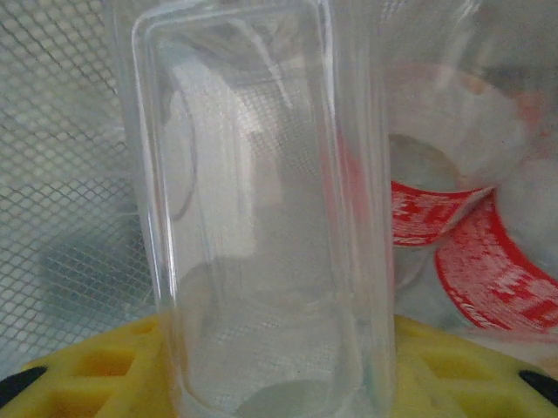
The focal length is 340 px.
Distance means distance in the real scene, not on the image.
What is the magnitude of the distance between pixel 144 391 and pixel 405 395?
0.143 ft

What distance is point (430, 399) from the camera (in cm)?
5.4

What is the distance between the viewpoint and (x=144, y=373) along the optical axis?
0.061 metres

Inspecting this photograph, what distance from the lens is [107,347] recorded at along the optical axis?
0.070 meters

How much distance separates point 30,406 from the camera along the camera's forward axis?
52 mm

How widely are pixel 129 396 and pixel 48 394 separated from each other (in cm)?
1.4

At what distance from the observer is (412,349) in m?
0.068

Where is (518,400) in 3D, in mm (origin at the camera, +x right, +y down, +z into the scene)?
(38, 30, 53)

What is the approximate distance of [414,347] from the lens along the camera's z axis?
6.9 cm

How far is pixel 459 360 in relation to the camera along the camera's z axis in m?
0.065

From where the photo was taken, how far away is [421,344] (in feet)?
0.228

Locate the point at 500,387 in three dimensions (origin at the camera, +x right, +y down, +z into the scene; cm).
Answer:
(3.7, 3.0, 5.6)

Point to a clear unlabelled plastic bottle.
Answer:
[261, 219]

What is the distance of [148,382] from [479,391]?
5.5 cm
